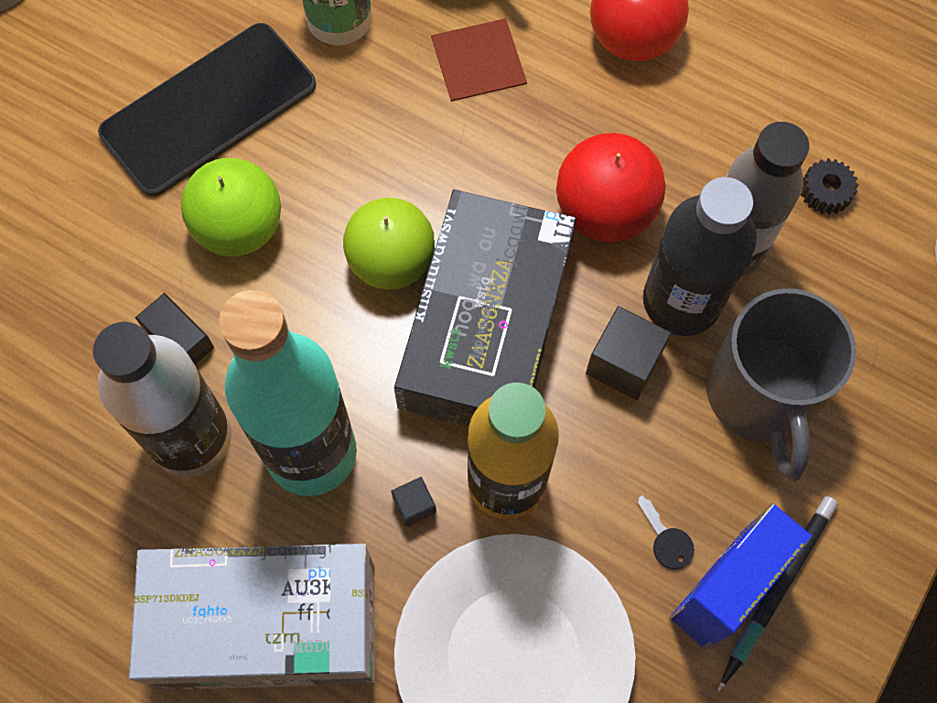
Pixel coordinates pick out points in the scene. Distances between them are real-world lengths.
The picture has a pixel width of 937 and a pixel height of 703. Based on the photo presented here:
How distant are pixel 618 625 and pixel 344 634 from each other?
0.17 m

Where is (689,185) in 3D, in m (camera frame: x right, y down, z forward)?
(0.157, -0.118, 0.839)

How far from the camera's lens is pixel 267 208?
78.0 centimetres

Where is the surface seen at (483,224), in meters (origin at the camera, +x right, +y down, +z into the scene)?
(0.010, -0.084, 0.778)

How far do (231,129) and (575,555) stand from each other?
1.270ft

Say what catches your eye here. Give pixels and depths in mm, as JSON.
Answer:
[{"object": "box", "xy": [740, 578], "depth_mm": 658}, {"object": "key", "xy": [667, 539], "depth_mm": 748}]

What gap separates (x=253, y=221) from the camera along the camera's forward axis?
30.49 inches

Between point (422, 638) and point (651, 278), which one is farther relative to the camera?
point (651, 278)

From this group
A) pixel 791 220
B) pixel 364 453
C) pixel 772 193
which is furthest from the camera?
pixel 791 220

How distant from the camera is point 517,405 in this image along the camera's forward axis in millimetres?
621

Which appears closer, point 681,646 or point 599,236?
point 681,646

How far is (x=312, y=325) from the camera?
2.628ft

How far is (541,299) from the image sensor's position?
2.492ft

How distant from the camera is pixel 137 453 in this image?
0.77 meters

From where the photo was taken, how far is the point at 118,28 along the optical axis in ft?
2.90

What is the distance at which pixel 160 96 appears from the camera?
0.85 metres

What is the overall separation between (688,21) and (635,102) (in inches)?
3.28

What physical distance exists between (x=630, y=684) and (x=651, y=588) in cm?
6.5
